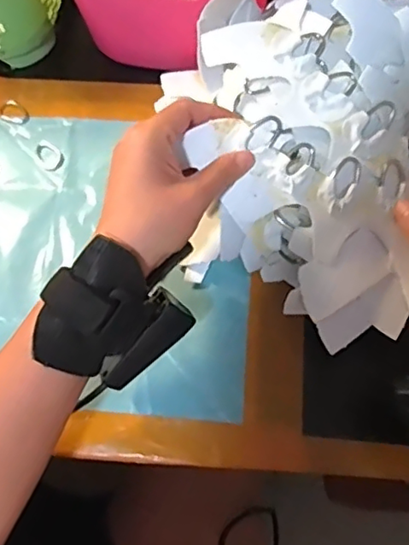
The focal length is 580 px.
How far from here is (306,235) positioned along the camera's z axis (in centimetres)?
40.0

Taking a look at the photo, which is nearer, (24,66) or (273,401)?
(273,401)

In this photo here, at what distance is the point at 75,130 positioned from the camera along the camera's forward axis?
52.0 centimetres

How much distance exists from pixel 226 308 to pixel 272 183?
0.369 feet

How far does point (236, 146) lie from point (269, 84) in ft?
0.157

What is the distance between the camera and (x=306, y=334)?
44.6cm

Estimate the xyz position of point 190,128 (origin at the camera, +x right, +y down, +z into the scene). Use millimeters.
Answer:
(-9, -97, 383)

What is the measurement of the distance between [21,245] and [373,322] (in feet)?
0.945

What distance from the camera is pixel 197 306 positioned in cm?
45.6

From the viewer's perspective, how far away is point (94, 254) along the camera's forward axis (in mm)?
348

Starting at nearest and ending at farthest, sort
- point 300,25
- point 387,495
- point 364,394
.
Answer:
point 300,25 → point 364,394 → point 387,495

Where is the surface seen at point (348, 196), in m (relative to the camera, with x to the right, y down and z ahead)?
(0.099, -0.052, 0.393)

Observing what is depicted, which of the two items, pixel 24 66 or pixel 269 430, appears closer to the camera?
pixel 269 430

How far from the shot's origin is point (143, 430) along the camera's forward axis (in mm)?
427

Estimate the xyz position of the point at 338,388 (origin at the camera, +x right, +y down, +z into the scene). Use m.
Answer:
(0.099, 0.084, 0.431)

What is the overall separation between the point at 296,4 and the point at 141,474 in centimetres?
49.5

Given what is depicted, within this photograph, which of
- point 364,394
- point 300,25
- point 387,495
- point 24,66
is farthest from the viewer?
point 387,495

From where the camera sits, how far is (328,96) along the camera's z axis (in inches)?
14.94

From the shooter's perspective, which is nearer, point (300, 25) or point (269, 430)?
point (300, 25)

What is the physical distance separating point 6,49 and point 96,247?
279 mm

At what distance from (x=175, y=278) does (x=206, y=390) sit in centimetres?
9.0

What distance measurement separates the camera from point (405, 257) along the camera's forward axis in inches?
16.12

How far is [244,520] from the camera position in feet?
1.733
